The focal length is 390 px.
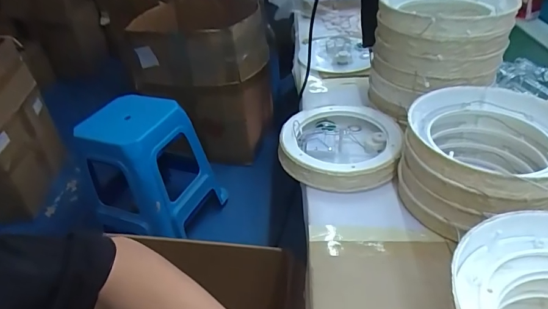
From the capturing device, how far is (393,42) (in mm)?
650

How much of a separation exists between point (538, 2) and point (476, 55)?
74.6cm

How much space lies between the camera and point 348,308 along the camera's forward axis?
1.481ft

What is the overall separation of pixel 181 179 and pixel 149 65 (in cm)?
57.6

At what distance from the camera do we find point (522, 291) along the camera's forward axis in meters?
0.390

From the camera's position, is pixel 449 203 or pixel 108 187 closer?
pixel 449 203

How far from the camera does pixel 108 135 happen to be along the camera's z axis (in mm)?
1345

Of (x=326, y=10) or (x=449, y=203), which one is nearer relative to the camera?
(x=449, y=203)

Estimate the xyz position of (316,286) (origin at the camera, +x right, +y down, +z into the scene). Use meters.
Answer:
(0.053, 0.165, 0.484)

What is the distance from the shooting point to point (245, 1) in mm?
2236

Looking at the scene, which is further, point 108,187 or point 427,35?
point 108,187

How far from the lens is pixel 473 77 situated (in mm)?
608

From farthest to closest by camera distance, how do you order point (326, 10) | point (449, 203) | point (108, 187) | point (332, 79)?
point (108, 187) → point (326, 10) → point (332, 79) → point (449, 203)

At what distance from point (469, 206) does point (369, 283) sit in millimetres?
155

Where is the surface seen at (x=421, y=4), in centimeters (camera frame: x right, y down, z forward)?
(27.7, -28.0, 72.5)

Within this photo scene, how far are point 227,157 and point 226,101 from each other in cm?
36.6

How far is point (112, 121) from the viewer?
4.642 ft

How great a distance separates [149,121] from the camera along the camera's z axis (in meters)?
1.403

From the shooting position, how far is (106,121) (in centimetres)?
140.8

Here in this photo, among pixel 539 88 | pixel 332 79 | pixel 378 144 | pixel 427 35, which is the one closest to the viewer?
pixel 427 35

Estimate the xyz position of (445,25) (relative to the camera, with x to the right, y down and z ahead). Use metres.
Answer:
(0.251, -0.189, 0.568)

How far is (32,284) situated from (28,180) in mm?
1881

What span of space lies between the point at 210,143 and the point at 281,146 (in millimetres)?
1368
